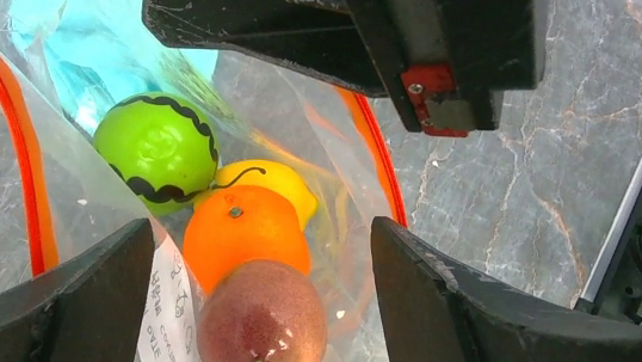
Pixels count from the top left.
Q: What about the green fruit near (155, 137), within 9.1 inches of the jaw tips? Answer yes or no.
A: Yes.
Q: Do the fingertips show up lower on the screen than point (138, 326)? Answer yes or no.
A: No.
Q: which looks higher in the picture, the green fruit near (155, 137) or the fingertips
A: The green fruit near (155, 137).
